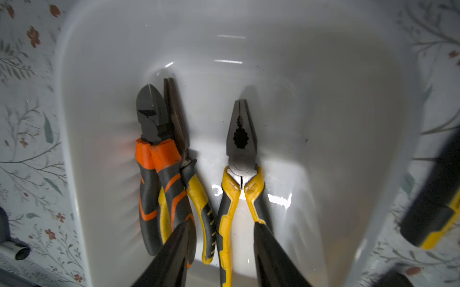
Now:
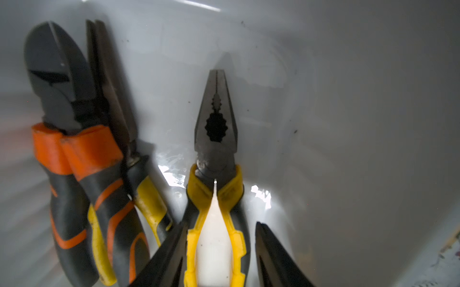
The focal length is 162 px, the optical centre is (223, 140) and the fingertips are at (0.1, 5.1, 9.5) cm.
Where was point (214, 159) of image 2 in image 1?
[240, 161]
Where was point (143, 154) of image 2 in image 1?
[193, 158]
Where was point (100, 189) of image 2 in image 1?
[169, 178]
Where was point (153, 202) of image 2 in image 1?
[199, 193]
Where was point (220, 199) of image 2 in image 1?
[246, 192]
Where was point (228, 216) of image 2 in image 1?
[253, 206]
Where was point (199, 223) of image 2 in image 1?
[231, 211]
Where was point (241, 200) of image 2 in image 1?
[263, 193]
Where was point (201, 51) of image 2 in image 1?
[230, 88]
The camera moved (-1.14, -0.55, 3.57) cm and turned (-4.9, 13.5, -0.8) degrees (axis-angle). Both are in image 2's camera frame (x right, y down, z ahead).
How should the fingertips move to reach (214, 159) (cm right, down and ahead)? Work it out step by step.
Same point in image 1: (240, 161)
Lens distortion: small
With the camera's turn undone = (240, 161) rotated by (4.9, -13.5, 0.8) degrees = (201, 147)
Shift in x = 201 − 214 = -13 px
Pixels from centre = 201 − 223 = -22 px
Depth = (focal length × move right − pixels from centre × move ahead) ÷ shift = (162 × (-1.14) − (-22) × 3.57) ÷ (-13) = (-184.68 − (-78.54)) ÷ (-13) = -106.14 ÷ (-13) = 8.2 cm
Right of the camera = (x − centre x) × depth ÷ focal length = (214 − 223) × 8.2 ÷ 162 = -0.5 cm
Down from the camera = (y − centre y) × depth ÷ focal length = (159 − 140) × 8.2 ÷ 162 = 1.0 cm
From the fingertips = (right, down, depth) − fingertips = (-0.5, 1.0, 8.2) − (0.1, 5.1, 9.5) = (-0.6, -4.1, -1.3) cm
If I closed now, would that point be between the fingertips? no
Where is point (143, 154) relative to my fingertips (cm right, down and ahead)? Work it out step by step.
Same point in image 1: (193, 158)
Lens distortion: small
With the camera's turn undone = (193, 158) rotated by (4.9, -13.5, 0.8) degrees = (151, 144)
Shift in y = 144 − 154 = -10 px
Pixels from centre = 144 − 140 = 4 px
Depth = (focal length × move down − pixels from centre × move ahead) ÷ shift = (162 × (-0.55) − 4 × 3.57) ÷ (-10) = (-89.1 − 14.28) ÷ (-10) = -103.38 ÷ (-10) = 10.3 cm
Right of the camera = (x − centre x) × depth ÷ focal length = (143 − 223) × 10.3 ÷ 162 = -5.1 cm
Down from the camera = (y − centre y) × depth ÷ focal length = (154 − 140) × 10.3 ÷ 162 = 0.9 cm
From the fingertips = (right, down, depth) − fingertips = (-5.1, 0.9, 10.3) − (0.1, 5.1, 9.5) = (-5.2, -4.2, 0.8) cm
If I closed now, would that point be between the fingertips? no
